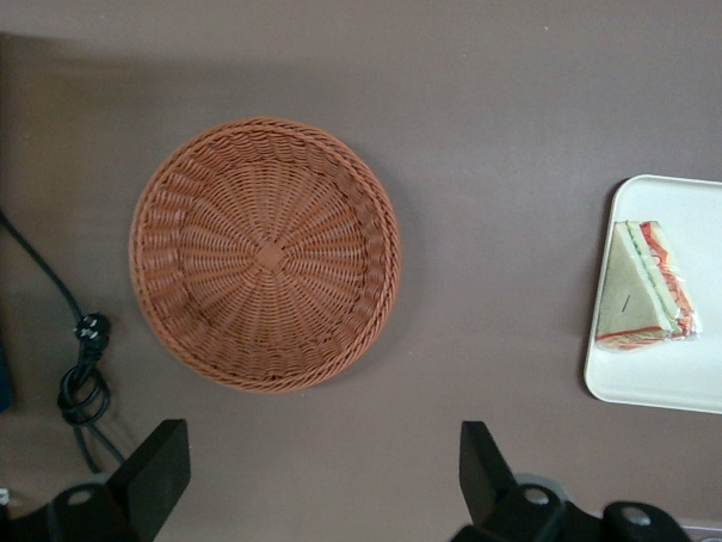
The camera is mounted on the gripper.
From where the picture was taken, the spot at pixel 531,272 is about 54 cm away.
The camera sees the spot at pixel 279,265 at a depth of 53 cm.
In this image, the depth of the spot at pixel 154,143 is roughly 54 cm.
